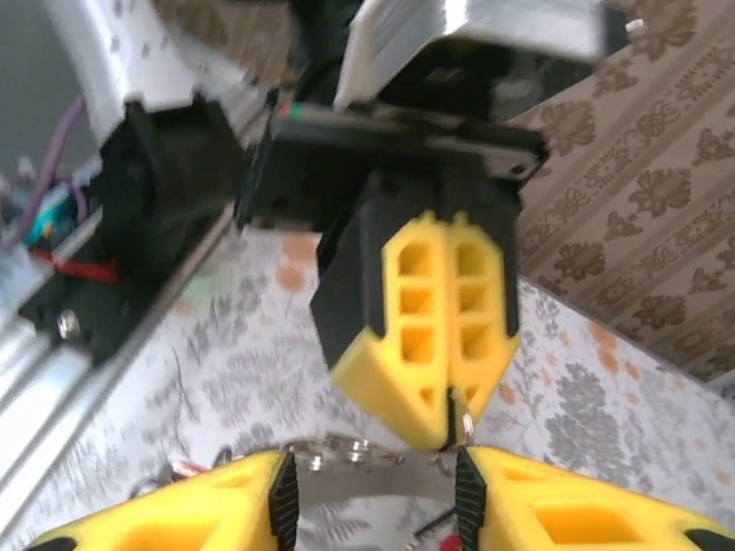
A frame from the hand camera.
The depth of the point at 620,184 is 25.2 in.
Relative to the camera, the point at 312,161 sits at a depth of 6.2 in.
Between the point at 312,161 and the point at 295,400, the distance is 12.0 in.
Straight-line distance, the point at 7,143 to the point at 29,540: 12.5 in.
